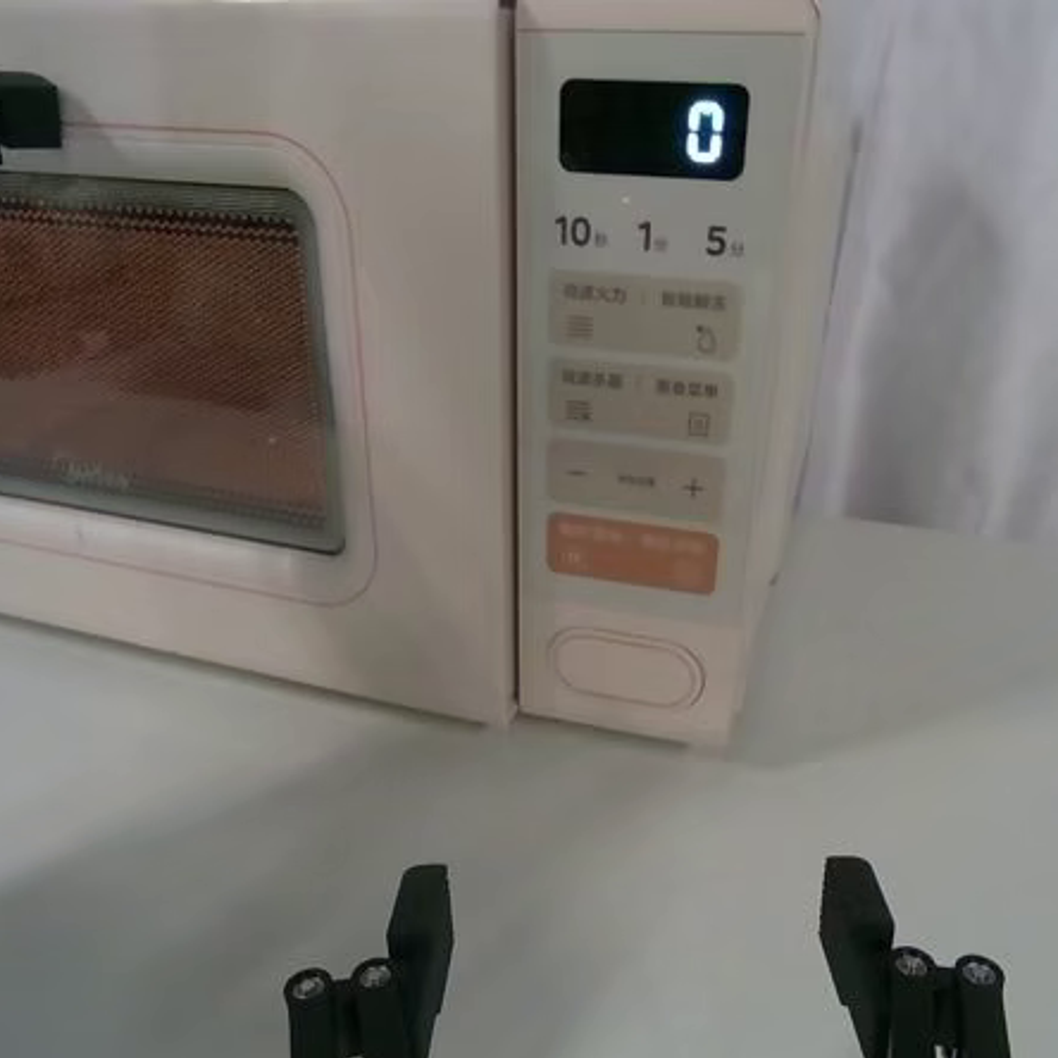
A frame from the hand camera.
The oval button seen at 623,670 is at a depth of 34.2 cm.
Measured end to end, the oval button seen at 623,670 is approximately 5.6 cm.
